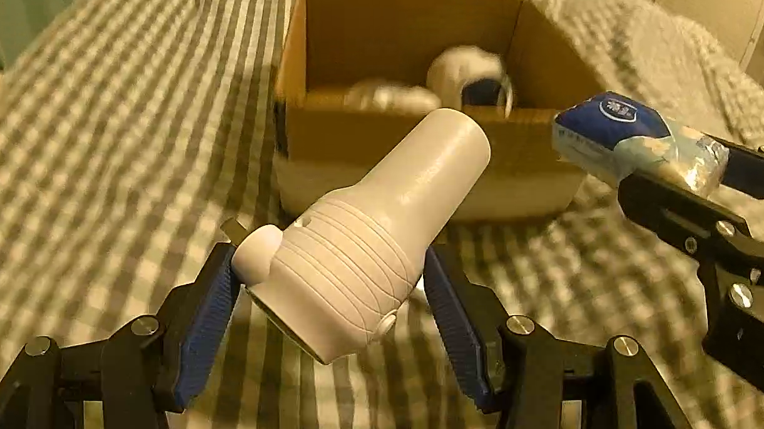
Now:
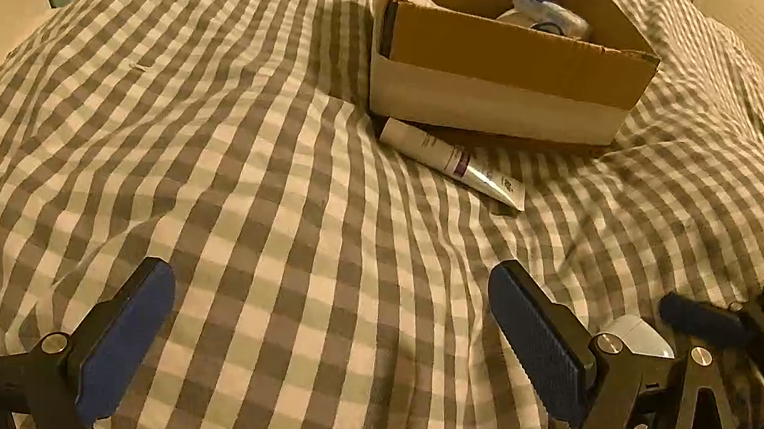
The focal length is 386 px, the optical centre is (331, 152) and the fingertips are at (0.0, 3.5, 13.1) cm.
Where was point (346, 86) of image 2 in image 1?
[253, 180]
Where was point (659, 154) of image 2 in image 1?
[621, 228]
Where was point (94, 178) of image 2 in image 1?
out of view
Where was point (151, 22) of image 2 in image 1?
[48, 132]
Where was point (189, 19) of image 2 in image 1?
[89, 122]
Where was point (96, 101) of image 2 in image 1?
out of view
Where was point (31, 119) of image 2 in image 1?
out of view
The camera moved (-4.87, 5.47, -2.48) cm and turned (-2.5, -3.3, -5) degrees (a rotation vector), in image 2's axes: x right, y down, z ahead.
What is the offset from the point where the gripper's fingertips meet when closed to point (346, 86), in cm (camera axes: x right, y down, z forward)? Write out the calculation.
Match in image 1: (253, 180)
Lens distortion: small
Without the rotation = (253, 180) rotated by (2.5, 3.3, 5) degrees = (275, 157)
Shift in x = 275 - 346 = -71 px
Pixels from centre = 275 - 331 = -56 px
Depth = (focal length × move right - pixels from centre × move ahead) / shift = (386 × (-4.87) - (-56) × (-2.48)) / (-71) = (-1879.82 - 138.88) / (-71) = -2018.7 / (-71) = 28.4 cm
Right of the camera = (x - centre x) × depth / focal length = (346 - 331) × 28.4 / 386 = 1.1 cm
Down from the camera = (y - centre y) × depth / focal length = (86 - 152) × 28.4 / 386 = -4.9 cm
Offset = (right, down, depth) - fingertips = (1.1, -4.9, 28.4) - (0.0, 3.5, 13.1) = (1.1, -8.4, 15.3) cm
Between the fingers? no
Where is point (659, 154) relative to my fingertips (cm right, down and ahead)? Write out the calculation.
Match in image 1: (621, 228)
Lens distortion: too large to triangulate
Estimated depth ≈ 21.7 cm
Right of the camera ≈ 25.3 cm
Down from the camera ≈ 0.1 cm
Offset = (right, down, depth) - fingertips = (25.3, 0.1, 21.7) - (0.0, 3.5, 13.1) = (25.3, -3.4, 8.6) cm
Between the fingers? no
